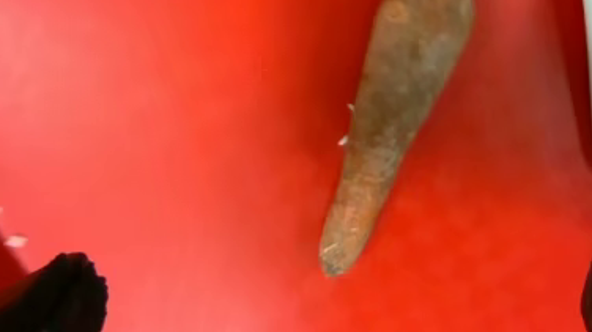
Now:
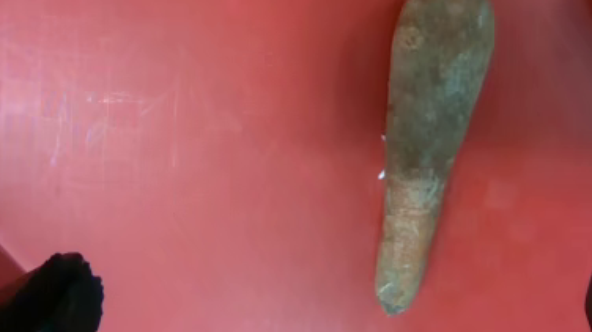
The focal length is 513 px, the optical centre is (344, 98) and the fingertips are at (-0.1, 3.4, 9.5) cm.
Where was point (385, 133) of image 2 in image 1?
[354, 102]
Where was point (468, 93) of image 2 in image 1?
[440, 74]
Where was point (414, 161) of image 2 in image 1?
[379, 129]
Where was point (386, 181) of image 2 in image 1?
[348, 147]
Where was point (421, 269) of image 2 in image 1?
[365, 236]
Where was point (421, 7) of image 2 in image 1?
out of view
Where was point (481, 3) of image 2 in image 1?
out of view
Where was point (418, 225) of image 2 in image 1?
[371, 192]
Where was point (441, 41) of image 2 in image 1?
[425, 19]
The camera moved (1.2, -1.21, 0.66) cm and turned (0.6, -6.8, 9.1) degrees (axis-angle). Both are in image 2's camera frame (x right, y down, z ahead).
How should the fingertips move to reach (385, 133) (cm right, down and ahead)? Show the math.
Same point in image 1: (354, 102)
Lens distortion: small
Corrected for the turn = (354, 102) rotated by (-0.6, 6.8, -9.1) degrees = (416, 101)
Parallax in y = 101 - 133 = -32 px
Pixels from centre = 101 - 98 = 3 px
Depth = (focal length * move down - pixels from centre * move ahead) / parallax = (513 * (-1.21) - 3 * 0.66) / (-32) = (-620.73 - 1.98) / (-32) = -622.71 / (-32) = 19.5 cm
Right of the camera = (x - centre x) * depth / focal length = (385 - 344) * 19.5 / 513 = 1.6 cm
Down from the camera = (y - centre y) * depth / focal length = (133 - 98) * 19.5 / 513 = 1.3 cm
Offset = (right, down, depth) - fingertips = (1.6, 1.3, 19.5) - (-0.1, 3.4, 9.5) = (1.7, -2.1, 10.0) cm
Is that point where the fingertips would close? no
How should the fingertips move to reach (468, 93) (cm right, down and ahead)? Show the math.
Same point in image 1: (440, 74)
Lens distortion: small
Corrected for the turn = (440, 74) rotated by (-0.6, 6.8, -9.1) degrees = (500, 59)
Parallax in y = 59 - 93 = -34 px
Pixels from centre = 59 - 98 = -39 px
Depth = (focal length * move down - pixels from centre * move ahead) / parallax = (513 * (-1.21) - (-39) * 0.66) / (-34) = (-620.73 - (-25.74)) / (-34) = -594.99 / (-34) = 17.5 cm
Right of the camera = (x - centre x) * depth / focal length = (468 - 344) * 17.5 / 513 = 4.2 cm
Down from the camera = (y - centre y) * depth / focal length = (93 - 98) * 17.5 / 513 = -0.2 cm
Offset = (right, down, depth) - fingertips = (4.2, -0.2, 17.5) - (-0.1, 3.4, 9.5) = (4.3, -3.6, 8.0) cm
Is that point where the fingertips would close? no
